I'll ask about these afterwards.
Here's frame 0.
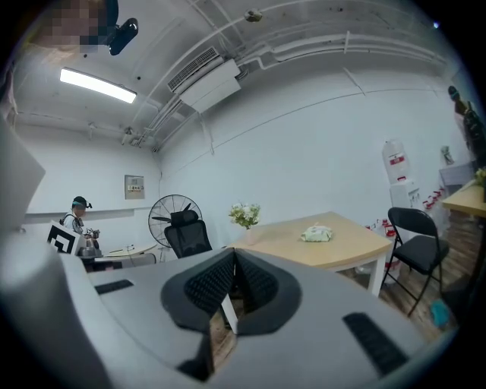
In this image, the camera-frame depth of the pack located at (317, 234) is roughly 0.6 m.
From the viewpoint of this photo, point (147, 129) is 1.8 m away.
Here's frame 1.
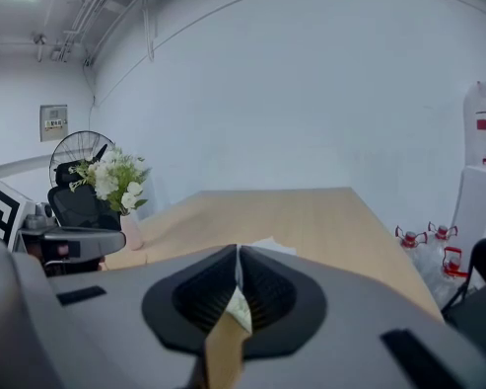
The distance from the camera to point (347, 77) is 0.5 m.
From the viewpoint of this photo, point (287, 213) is 0.6 m away.
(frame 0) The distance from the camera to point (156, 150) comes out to 2.5 m.
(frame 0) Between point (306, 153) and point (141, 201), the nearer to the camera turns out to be point (306, 153).
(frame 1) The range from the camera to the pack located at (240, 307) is 0.2 m.
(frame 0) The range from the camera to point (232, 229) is 1.7 m.
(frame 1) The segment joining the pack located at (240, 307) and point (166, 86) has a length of 1.4 m.
